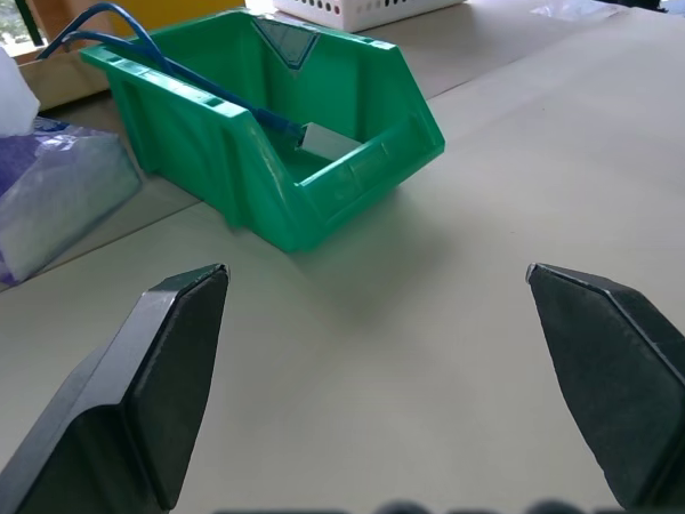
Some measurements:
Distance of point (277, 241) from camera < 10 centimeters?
No

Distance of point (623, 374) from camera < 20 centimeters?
Yes

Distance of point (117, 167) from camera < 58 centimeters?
Yes

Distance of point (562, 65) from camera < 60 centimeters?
Yes

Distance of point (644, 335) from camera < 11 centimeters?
Yes

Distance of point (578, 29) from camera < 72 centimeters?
Yes

